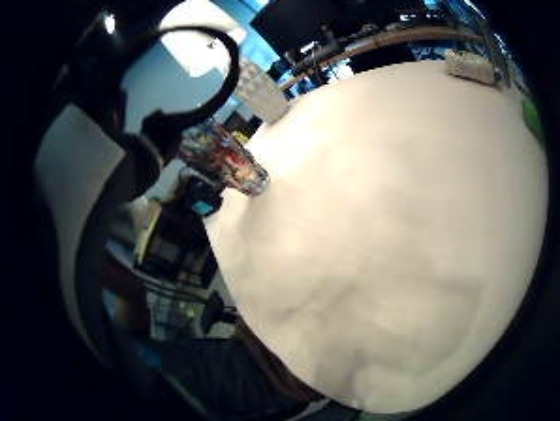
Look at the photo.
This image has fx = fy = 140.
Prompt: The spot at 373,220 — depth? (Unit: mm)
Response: 129 mm.

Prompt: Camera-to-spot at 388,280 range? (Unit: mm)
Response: It's 99 mm away.

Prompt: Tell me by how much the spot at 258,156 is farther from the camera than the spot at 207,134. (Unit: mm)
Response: 221 mm behind.

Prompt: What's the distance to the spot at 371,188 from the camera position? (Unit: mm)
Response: 141 mm.

